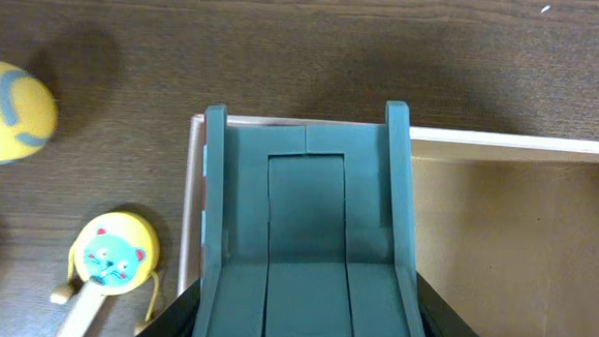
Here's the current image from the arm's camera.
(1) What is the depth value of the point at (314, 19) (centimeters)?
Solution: 20.8 centimetres.
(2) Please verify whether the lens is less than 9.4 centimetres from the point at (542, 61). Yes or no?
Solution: No.
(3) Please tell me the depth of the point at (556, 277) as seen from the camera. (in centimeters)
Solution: 19.8 centimetres.
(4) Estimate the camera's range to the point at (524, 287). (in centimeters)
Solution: 20.0 centimetres.
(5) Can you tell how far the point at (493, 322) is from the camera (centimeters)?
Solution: 20.1 centimetres.
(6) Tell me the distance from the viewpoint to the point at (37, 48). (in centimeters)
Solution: 21.8 centimetres.
